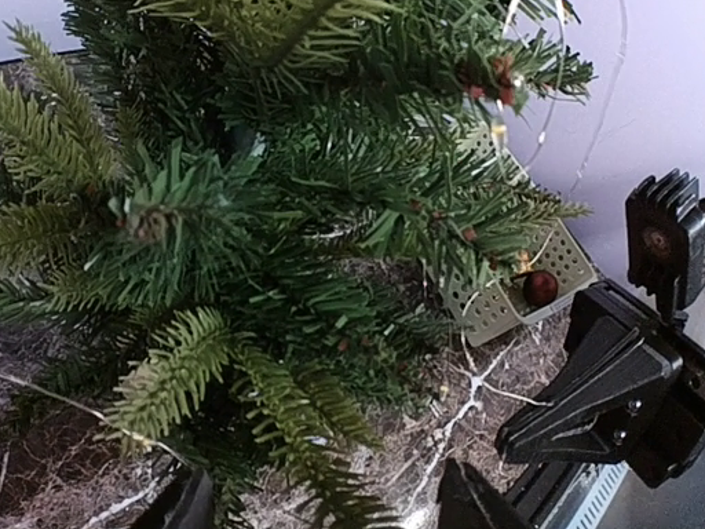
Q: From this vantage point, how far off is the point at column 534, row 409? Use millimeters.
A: It's 186 mm away.
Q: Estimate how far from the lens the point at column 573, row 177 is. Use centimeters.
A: 81.5 cm.
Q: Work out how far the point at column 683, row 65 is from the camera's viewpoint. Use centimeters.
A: It's roughly 59.6 cm from the lens.
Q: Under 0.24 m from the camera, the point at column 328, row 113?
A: yes
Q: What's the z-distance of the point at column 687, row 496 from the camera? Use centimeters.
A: The point at column 687, row 496 sits about 54.3 cm away.
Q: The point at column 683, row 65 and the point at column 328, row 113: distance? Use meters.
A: Straight line: 0.777 m.
